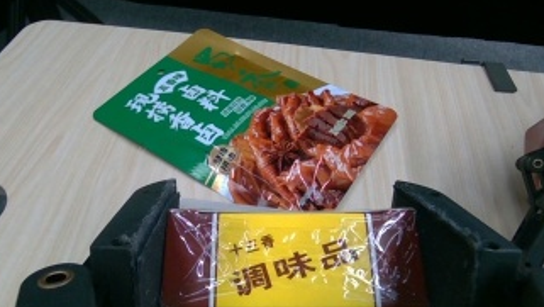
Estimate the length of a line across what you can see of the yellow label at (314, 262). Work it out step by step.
Actual size: about 3.5 cm
Endpoints: (217, 262), (370, 262)
Size in pixels = 370 - 217 = 153 px
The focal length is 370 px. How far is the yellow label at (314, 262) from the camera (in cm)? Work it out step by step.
Distance from the camera = focal length * actual size / size in pixels = 370 * 3.5 / 153 = 8.5 cm
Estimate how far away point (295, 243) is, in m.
0.087
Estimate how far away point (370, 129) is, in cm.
31.8
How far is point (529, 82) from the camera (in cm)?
37.4
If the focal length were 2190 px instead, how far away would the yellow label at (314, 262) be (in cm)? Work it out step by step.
Distance from the camera = focal length * actual size / size in pixels = 2190 * 3.5 / 153 = 50.1 cm
